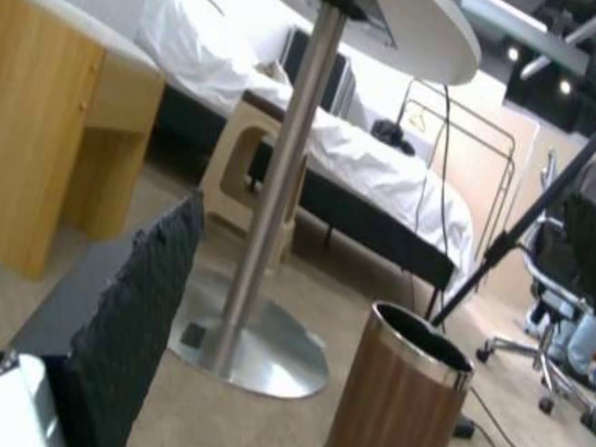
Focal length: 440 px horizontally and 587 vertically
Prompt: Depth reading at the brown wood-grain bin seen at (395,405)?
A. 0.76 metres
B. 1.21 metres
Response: A

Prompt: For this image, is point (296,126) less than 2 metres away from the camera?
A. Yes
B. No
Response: A

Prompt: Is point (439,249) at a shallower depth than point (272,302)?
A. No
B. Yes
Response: A

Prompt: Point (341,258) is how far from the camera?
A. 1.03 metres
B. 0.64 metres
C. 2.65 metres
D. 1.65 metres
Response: C

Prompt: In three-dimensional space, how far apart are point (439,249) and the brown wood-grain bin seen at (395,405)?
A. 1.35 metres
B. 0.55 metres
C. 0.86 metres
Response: A

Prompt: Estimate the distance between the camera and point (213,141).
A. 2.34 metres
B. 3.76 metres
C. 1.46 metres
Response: A

